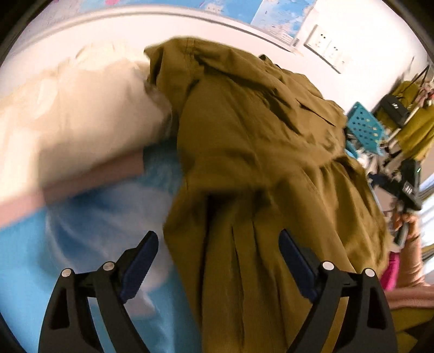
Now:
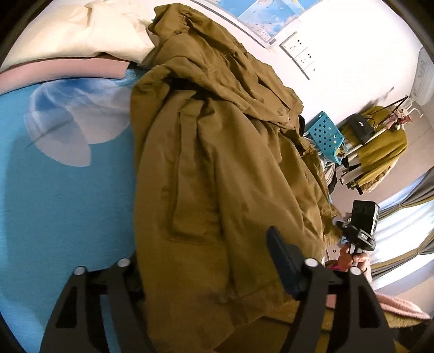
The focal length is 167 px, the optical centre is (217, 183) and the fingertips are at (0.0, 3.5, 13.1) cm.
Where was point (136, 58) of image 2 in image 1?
[149, 141]
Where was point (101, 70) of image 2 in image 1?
[112, 176]
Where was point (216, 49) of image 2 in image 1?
[248, 88]
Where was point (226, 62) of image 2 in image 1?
[264, 101]
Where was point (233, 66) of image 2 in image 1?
[274, 105]
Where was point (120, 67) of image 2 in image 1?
[133, 162]
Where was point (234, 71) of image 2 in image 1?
[275, 111]
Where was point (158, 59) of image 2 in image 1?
[182, 146]
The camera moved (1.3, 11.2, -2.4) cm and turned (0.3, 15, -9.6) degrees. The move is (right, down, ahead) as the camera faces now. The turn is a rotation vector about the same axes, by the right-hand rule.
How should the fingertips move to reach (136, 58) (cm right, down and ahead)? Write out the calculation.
In image 1: (149, 141)
Lens distortion: too large to triangulate
Estimated depth ≈ 15.3 cm
Right of the camera ≈ -10.6 cm
Down from the camera ≈ -16.3 cm
From the fingertips = (right, down, depth) - fingertips = (-10.6, -16.3, 15.3) - (0.0, 3.5, 13.1) = (-10.6, -19.8, 2.2) cm
Between the fingers? no
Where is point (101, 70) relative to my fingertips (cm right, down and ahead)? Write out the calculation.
In image 1: (112, 176)
Lens distortion: too large to triangulate
Estimated depth ≈ 13.0 cm
Right of the camera ≈ -14.1 cm
Down from the camera ≈ -13.7 cm
From the fingertips = (right, down, depth) - fingertips = (-14.1, -13.7, 13.0) - (0.0, 3.5, 13.1) = (-14.1, -17.2, -0.1) cm
Between the fingers? no
